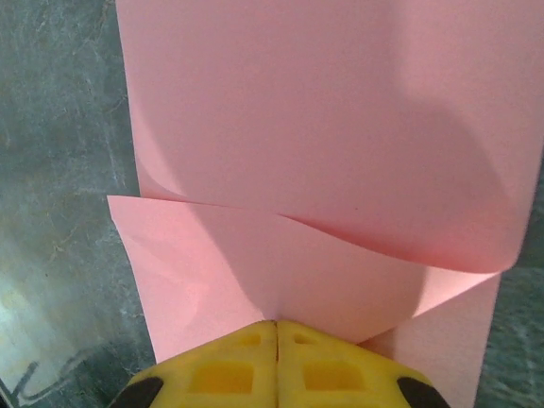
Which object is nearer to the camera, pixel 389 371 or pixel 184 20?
pixel 389 371

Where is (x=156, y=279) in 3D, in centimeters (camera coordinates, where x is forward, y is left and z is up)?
(12.8, 4.0, -2.6)

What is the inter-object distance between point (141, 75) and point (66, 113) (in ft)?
0.195

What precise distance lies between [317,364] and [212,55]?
7.3 centimetres

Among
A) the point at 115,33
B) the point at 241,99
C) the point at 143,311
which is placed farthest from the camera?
the point at 143,311

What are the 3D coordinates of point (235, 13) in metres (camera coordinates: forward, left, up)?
(0.081, 0.008, 0.042)

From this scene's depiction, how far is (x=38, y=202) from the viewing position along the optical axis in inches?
7.66

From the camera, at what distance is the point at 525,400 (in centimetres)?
6.0

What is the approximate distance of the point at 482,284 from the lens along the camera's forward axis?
0.197 feet

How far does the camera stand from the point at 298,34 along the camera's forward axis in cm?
7.2

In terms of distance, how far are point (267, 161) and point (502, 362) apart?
0.059 metres

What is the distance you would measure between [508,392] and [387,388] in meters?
0.021

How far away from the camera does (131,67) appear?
0.111m

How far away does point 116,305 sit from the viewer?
0.158 metres

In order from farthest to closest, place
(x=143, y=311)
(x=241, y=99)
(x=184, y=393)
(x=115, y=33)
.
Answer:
(x=143, y=311) > (x=115, y=33) > (x=241, y=99) > (x=184, y=393)

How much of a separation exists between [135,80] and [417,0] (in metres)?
0.084

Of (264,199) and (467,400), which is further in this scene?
(264,199)

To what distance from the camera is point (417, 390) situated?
0.197 ft

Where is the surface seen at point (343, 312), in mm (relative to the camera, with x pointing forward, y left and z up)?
(79, -15, -23)

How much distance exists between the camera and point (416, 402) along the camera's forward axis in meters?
0.057

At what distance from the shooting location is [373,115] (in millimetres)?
66

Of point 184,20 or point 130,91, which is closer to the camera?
point 184,20
